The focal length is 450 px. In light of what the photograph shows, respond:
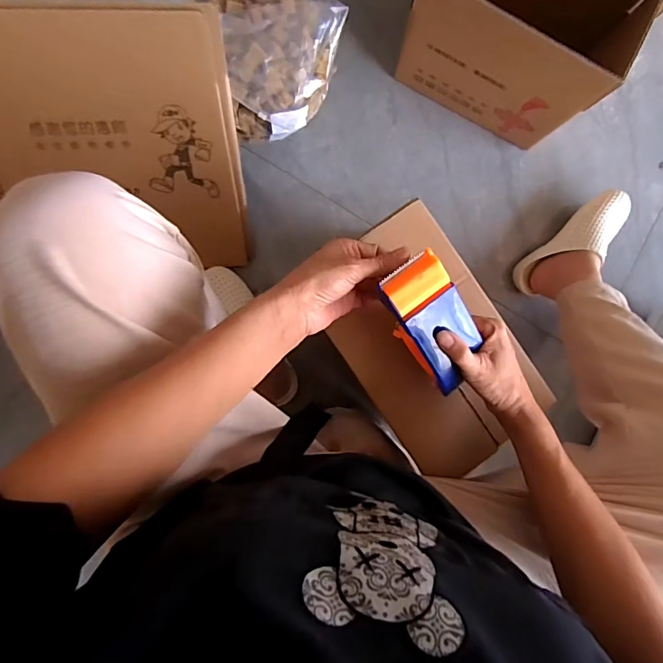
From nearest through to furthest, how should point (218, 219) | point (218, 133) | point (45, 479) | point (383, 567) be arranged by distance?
1. point (383, 567)
2. point (45, 479)
3. point (218, 133)
4. point (218, 219)

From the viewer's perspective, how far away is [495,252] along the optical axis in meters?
0.75

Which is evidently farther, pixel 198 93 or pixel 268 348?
pixel 198 93

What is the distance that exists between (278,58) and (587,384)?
0.61 m

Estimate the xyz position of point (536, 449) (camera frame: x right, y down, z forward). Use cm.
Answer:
(18.5, 10.3, 39.6)

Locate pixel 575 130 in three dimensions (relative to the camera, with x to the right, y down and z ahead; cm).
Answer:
(45.2, -37.2, 73.6)

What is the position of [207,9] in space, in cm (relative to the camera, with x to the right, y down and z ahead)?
(-15.4, -40.4, 53.3)

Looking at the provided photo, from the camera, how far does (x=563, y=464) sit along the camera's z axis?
387mm

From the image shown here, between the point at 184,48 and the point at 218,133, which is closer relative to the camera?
the point at 184,48

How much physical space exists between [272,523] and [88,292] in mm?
215

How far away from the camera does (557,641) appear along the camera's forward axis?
0.747ft

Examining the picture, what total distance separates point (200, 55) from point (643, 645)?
28.98 inches

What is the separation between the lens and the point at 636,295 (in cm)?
75.1

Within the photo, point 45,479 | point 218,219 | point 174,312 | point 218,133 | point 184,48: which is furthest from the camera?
point 218,219

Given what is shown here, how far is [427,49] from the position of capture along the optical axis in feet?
1.98

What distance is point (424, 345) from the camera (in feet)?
1.30

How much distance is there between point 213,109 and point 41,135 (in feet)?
0.75

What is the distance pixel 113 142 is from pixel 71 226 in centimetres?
35.9

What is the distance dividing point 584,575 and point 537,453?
9.2cm

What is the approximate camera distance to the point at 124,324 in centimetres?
35.9

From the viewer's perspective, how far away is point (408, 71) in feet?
2.26

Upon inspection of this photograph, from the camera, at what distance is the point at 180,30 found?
1.774ft

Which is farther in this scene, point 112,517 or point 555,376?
point 555,376
